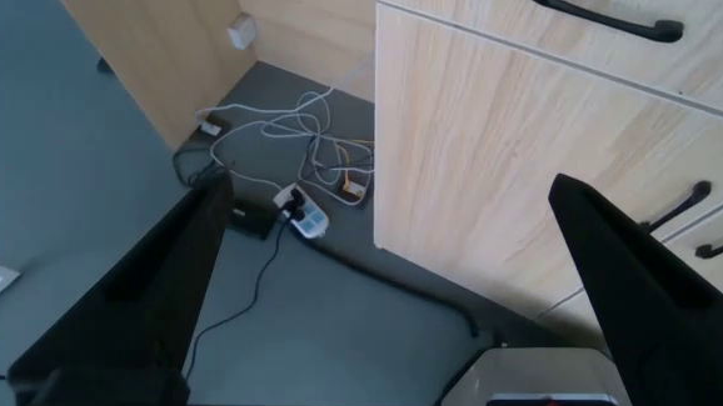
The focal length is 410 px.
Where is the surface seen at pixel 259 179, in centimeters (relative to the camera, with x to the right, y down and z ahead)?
(-27.6, -6.5, 114.1)

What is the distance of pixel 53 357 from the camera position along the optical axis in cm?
6.9

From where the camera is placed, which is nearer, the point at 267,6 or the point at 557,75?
the point at 557,75

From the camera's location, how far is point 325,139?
3.903 feet

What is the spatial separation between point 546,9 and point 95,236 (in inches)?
44.81

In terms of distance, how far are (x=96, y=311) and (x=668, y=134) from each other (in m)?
0.50

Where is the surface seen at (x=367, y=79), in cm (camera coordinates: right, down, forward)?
(1.8, -34.7, 116.7)

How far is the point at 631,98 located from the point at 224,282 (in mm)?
914

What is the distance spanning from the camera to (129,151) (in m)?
1.20

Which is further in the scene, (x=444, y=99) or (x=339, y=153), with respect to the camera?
(x=339, y=153)

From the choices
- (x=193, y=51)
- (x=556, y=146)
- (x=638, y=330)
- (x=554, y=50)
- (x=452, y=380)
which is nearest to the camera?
(x=638, y=330)

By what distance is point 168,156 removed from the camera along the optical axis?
1.19 m

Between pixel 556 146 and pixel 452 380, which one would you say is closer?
pixel 556 146

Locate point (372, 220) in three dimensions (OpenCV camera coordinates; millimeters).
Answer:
(30, 45, 1091)

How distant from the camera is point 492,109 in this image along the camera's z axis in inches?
19.52

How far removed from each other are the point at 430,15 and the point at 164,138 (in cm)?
93.2

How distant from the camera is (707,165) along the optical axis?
424mm

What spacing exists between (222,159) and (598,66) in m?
0.99

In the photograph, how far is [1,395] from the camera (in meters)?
0.92

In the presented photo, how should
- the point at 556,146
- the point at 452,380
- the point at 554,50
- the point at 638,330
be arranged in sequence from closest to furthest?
the point at 638,330 → the point at 554,50 → the point at 556,146 → the point at 452,380

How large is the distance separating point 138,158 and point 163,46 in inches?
13.39

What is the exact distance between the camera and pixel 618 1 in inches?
13.38

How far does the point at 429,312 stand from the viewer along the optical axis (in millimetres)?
994
